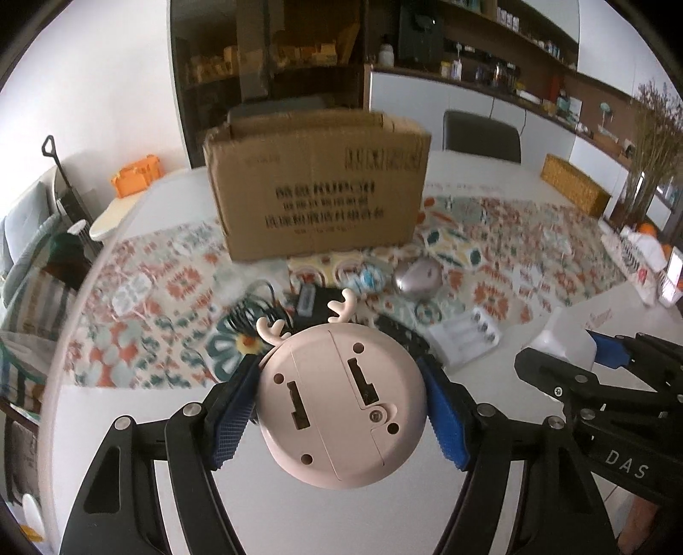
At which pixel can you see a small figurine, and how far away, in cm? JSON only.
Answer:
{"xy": [369, 277], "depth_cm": 26.3}

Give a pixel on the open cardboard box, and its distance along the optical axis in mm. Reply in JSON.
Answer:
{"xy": [318, 183], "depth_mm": 253}

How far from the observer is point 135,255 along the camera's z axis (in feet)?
1.09

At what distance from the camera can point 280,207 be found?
0.27m

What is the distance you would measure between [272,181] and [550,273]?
0.42 metres

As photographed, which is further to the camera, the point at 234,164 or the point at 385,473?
the point at 234,164

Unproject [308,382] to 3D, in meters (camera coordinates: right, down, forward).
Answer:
(-0.011, 0.034, 0.093)

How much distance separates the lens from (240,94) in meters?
0.89

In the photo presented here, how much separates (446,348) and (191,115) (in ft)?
4.38

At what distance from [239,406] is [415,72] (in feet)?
4.14

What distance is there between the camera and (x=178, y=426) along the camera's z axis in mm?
61

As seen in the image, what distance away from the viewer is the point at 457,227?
1.245 feet

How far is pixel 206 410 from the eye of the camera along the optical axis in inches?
2.84

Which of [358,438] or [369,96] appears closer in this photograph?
[358,438]

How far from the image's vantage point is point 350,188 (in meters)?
0.26

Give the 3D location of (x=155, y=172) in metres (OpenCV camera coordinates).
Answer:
(-1.059, -0.680, 1.131)

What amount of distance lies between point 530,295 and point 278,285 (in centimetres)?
32.4

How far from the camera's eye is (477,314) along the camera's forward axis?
9.81 inches

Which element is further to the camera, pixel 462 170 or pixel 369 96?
pixel 369 96
